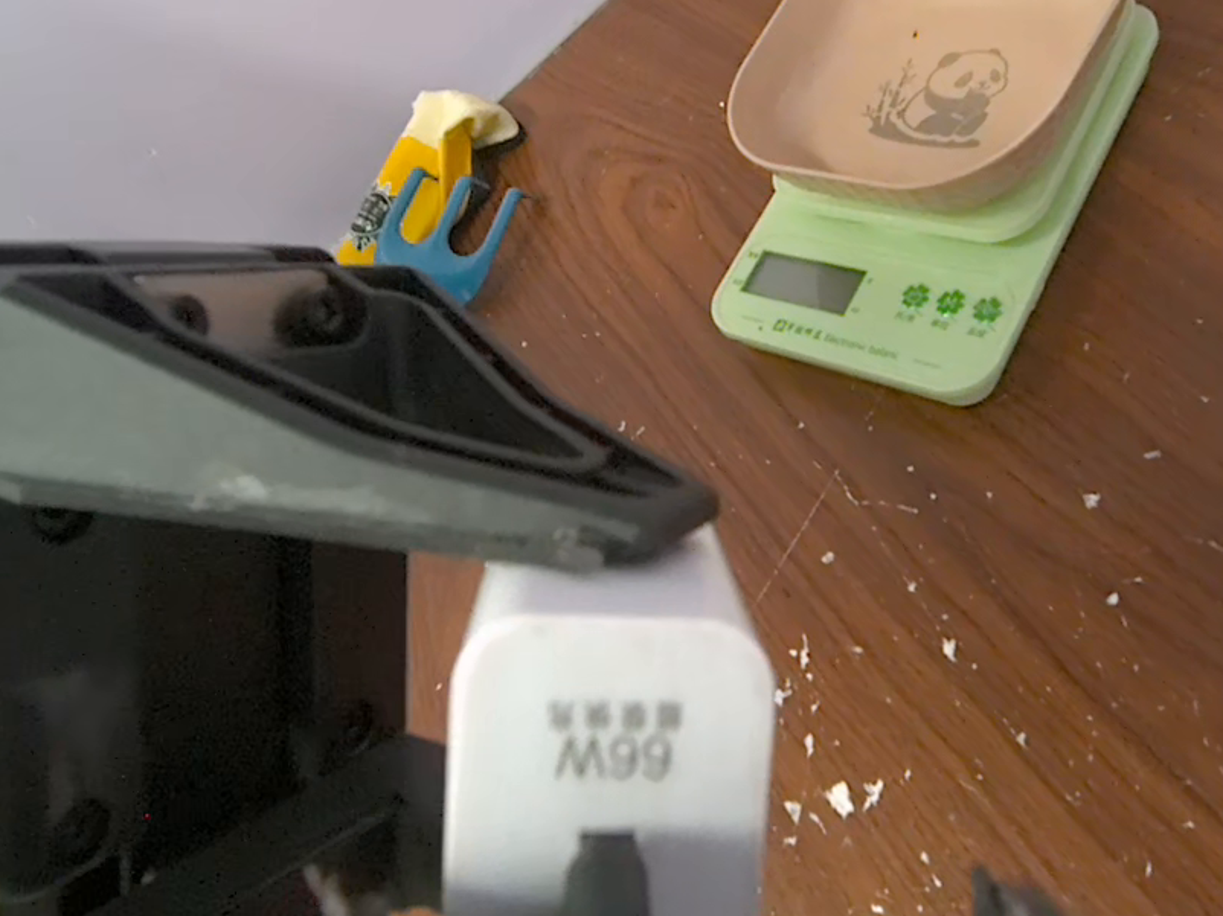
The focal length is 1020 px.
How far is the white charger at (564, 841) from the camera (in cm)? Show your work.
Physical size ≈ 2.8 cm
Opposite edges: (443, 836), (763, 851)
Apparent size = sqrt((763 - 443)^2 + (851 - 836)^2) = 320 px
Distance = focal length * physical size / apparent size = 1020 * 2.8 / 320 = 8.9 cm
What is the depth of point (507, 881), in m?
0.091
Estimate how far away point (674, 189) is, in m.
0.531
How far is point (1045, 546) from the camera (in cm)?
33.9
